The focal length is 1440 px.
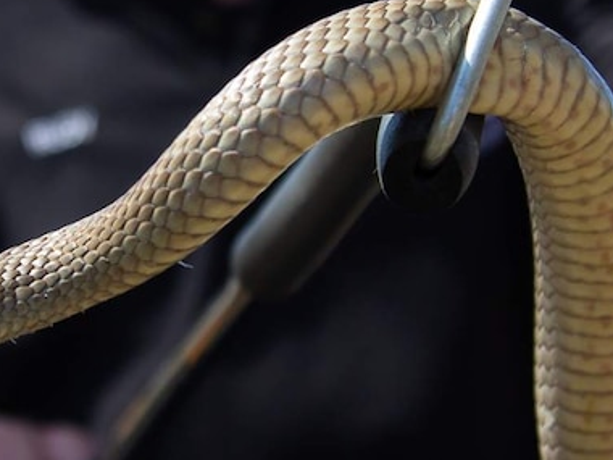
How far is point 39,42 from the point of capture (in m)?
2.10

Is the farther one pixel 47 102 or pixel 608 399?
pixel 47 102

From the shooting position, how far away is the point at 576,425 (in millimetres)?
1004

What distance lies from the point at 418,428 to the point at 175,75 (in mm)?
593

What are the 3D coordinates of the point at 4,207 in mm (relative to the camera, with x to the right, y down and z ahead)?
(-423, -31, 1998)

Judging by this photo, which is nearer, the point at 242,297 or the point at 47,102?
the point at 242,297

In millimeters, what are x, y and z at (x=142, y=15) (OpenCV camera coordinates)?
(-239, -313, 2088)

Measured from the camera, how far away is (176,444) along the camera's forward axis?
6.53 ft

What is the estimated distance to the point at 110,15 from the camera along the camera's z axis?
210 centimetres

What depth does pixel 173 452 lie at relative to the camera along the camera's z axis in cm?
199

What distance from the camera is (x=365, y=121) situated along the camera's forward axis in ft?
3.07

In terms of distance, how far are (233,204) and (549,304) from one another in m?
0.25

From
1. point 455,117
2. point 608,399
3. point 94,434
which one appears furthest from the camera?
point 94,434

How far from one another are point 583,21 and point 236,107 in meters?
1.27

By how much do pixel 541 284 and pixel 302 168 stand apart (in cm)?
19

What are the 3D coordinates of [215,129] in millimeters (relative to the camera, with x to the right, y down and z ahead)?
(-55, -61, 871)

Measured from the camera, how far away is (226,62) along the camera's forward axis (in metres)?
2.01

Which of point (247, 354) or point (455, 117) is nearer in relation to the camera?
point (455, 117)

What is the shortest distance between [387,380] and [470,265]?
0.65 ft

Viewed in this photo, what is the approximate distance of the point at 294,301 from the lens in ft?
6.50

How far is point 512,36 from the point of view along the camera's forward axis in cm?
84

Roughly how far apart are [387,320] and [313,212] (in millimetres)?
942

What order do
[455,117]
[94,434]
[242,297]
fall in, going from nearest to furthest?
[455,117] → [242,297] → [94,434]
